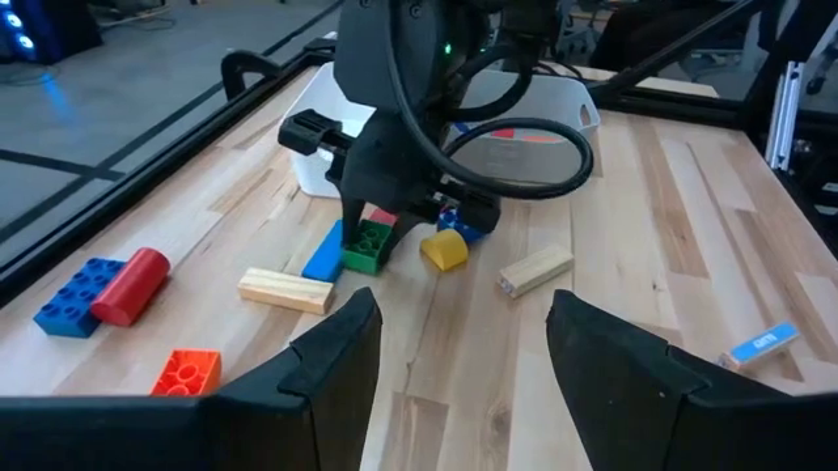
Input: how far is the red block near column 118, row 306 away from the gripper tips
Report lengths in mm. A rough figure will do. Spell it out.
Output: three hundred sixteen millimetres
Input: how far ahead along the gripper direction is the blue block near column 66, row 318
Report lengths in mm. A rough figure will do. Spell it out.
Output: one hundred seventy-four millimetres
Input: Relative to the claw's center line in the wrist camera, how far up or down is the blue block near column 66, row 318 in mm? A rough figure will do. Spell it out.
Output: down by one hundred five millimetres
Input: does the tool need to go right to center on the blue block near column 66, row 318
(yes/no)
Output: no
